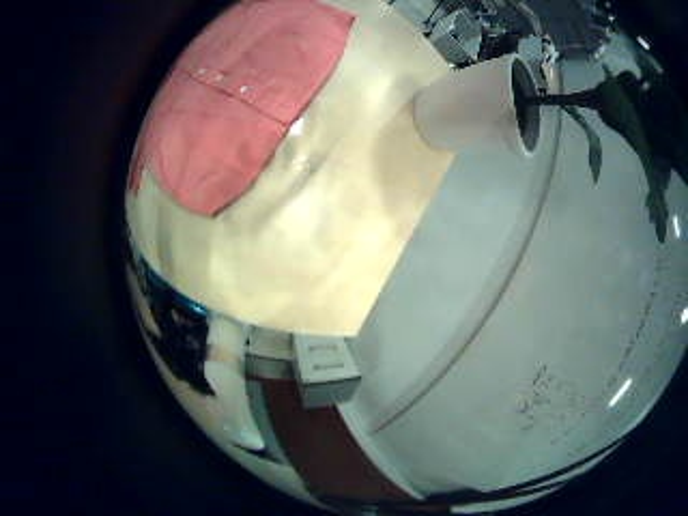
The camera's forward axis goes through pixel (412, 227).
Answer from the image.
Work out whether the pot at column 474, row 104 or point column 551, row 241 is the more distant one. point column 551, row 241
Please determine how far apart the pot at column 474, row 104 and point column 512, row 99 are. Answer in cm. 6.0 centimetres
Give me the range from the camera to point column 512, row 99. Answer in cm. 14.9 centimetres
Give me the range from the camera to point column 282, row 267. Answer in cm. 24.3 centimetres
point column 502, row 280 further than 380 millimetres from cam yes
